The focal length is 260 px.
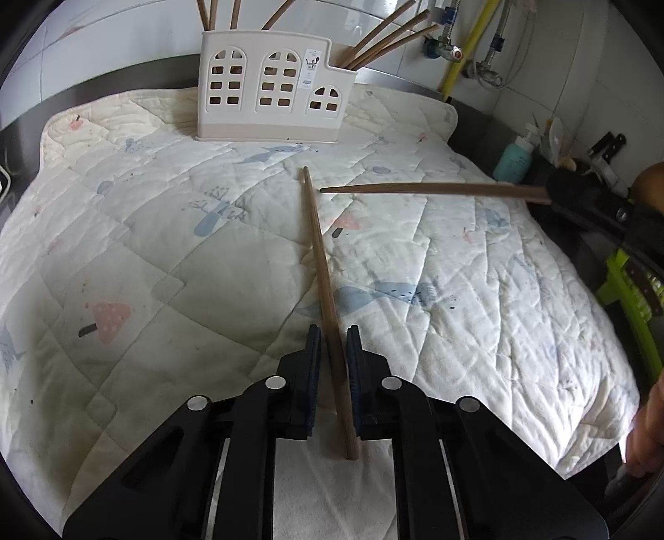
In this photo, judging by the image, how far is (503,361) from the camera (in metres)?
0.138

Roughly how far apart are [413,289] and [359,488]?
12.4 cm

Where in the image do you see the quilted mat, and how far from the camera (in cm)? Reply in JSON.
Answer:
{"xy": [125, 258], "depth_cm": 12.4}

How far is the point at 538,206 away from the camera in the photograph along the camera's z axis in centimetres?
38.7

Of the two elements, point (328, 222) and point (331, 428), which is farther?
point (328, 222)

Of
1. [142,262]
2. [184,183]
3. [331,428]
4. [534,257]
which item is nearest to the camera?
[331,428]

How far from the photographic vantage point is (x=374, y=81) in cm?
34.5

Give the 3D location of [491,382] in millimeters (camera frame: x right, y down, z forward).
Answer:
(97, 71, 125)

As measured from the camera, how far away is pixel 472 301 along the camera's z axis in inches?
6.61

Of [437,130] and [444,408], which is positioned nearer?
[444,408]

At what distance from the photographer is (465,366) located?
0.430 ft

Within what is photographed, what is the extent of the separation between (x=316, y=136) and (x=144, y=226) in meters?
0.238

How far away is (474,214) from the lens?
0.269 metres

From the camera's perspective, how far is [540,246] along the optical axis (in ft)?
0.886

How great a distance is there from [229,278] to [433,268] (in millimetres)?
142

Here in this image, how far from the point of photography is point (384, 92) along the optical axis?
0.357 meters

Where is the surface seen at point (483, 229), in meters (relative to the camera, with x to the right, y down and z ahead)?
(0.165, -0.043, 0.249)

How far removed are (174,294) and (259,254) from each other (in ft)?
0.190
